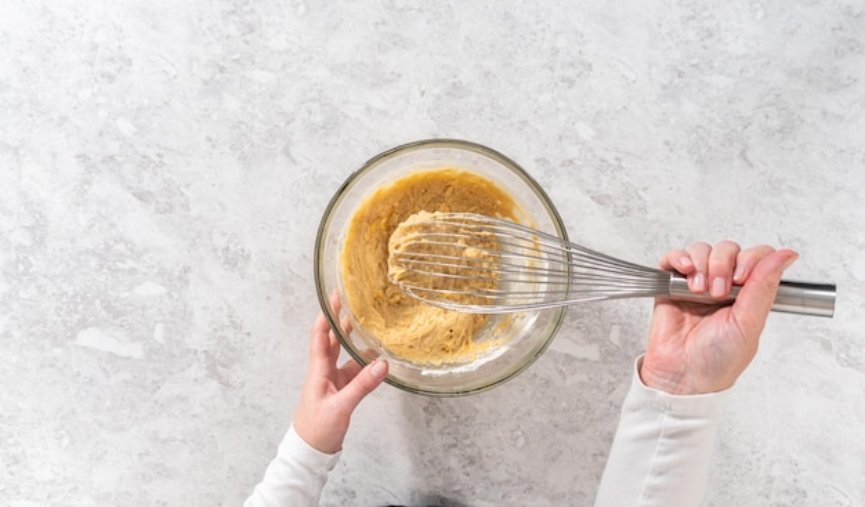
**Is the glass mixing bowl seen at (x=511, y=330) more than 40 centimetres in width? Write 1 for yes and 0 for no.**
0

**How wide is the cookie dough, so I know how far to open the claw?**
Approx. 16.0 centimetres.

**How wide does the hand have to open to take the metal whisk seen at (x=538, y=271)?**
Approx. 6.2 centimetres.

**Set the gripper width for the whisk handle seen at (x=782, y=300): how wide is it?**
Approx. 2.1 centimetres.

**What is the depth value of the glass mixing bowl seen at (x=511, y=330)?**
Approx. 91.7 centimetres.

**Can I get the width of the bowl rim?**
Approx. 20.9 centimetres.

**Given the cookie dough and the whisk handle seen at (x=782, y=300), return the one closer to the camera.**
The whisk handle.

